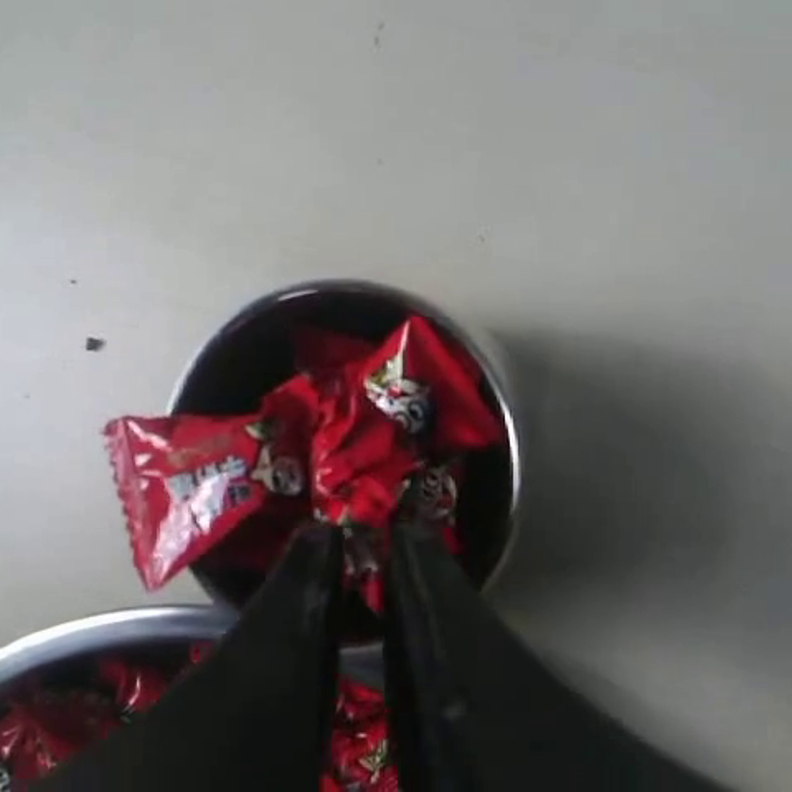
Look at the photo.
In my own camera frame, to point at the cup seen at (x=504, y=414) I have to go up.
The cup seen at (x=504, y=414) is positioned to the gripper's right.
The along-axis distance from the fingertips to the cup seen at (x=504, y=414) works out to 27 mm.
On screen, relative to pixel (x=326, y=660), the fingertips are higher.
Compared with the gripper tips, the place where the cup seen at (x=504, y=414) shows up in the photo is higher.
